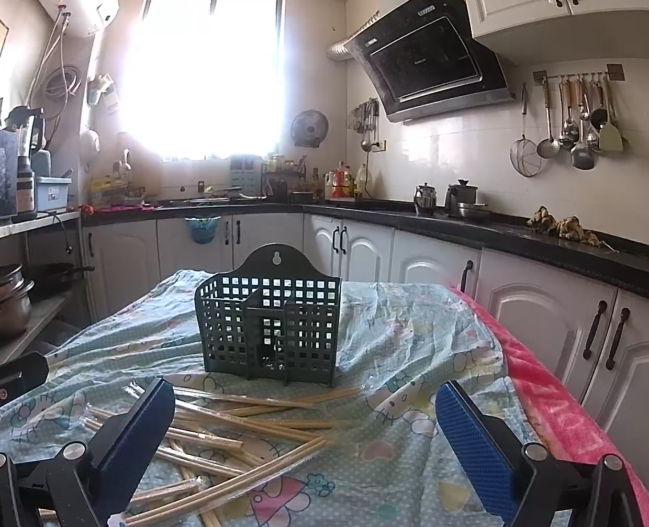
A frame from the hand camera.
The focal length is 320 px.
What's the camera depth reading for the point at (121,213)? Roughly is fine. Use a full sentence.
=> Judging by eye, the point at (121,213) is 1.4 m from the camera.
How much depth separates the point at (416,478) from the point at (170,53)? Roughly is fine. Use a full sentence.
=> Relative to the point at (416,478), the point at (170,53) is further back by 1.6 m.
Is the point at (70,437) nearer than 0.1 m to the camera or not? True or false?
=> False
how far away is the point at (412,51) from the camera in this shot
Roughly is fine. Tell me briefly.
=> The depth of the point at (412,51) is 1.3 m.
